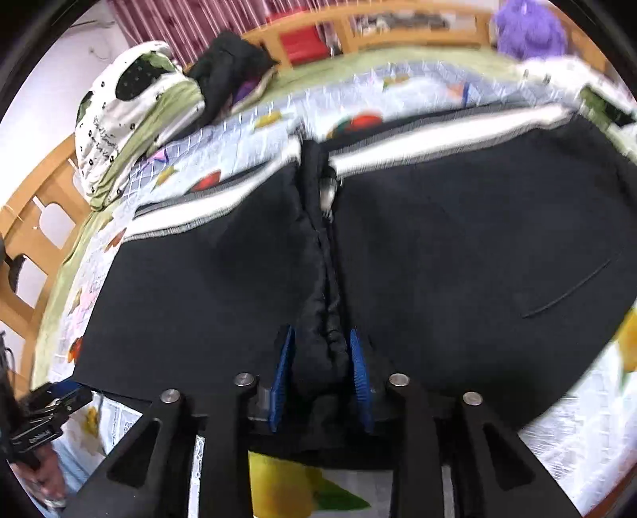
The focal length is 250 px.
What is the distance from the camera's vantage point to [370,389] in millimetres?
75

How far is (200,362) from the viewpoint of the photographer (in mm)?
140

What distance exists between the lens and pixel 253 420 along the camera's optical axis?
0.063 meters

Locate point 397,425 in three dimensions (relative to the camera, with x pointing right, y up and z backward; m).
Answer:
(0.022, -0.046, -0.061)

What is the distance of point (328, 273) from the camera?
0.460ft

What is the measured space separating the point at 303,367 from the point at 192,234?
0.176 metres

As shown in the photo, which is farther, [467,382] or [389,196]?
[389,196]

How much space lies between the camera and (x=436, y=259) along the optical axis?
0.425 ft

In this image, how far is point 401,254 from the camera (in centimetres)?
13.9

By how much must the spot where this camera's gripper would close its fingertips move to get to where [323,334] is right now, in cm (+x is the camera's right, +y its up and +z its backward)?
(-0.1, 0.6, 1.2)

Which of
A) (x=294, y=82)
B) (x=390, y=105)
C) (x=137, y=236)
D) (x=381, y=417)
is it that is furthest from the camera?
(x=294, y=82)

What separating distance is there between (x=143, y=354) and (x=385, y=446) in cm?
18.5

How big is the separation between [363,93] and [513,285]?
39.4 centimetres

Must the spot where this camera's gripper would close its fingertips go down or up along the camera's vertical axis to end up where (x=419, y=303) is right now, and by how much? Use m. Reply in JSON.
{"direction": "up", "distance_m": 0.020}

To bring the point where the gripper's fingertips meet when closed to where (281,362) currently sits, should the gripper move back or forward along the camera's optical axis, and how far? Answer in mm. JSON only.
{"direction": "back", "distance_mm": 41}

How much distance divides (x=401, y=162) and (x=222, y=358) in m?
0.202

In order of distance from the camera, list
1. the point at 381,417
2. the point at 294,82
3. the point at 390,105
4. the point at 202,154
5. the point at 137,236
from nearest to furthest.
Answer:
the point at 381,417 < the point at 137,236 < the point at 390,105 < the point at 202,154 < the point at 294,82

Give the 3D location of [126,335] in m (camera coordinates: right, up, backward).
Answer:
(-0.181, -0.058, -0.166)

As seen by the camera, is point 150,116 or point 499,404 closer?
point 499,404

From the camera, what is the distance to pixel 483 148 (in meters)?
0.166

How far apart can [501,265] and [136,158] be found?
851 mm

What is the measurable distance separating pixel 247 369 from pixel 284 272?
6.3 centimetres

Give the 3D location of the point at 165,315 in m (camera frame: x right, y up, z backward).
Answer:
(-0.129, -0.036, -0.169)

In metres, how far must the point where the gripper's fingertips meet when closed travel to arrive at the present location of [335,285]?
0.031

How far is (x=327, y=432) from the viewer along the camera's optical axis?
9.3cm

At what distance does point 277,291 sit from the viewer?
0.148 m

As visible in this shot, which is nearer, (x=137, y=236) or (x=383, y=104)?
(x=137, y=236)
